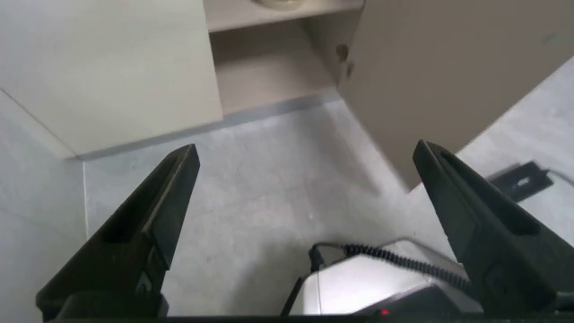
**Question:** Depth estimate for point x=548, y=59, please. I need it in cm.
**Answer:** It's about 42 centimeters away.

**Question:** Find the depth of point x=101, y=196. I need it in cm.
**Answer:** Around 83 centimeters.

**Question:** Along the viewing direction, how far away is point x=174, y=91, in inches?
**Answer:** Depth: 27 inches.

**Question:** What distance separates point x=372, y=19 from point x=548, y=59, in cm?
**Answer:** 39 centimeters or so.

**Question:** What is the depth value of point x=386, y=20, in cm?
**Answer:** Close to 66 centimeters.

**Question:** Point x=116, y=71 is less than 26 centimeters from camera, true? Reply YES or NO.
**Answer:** NO

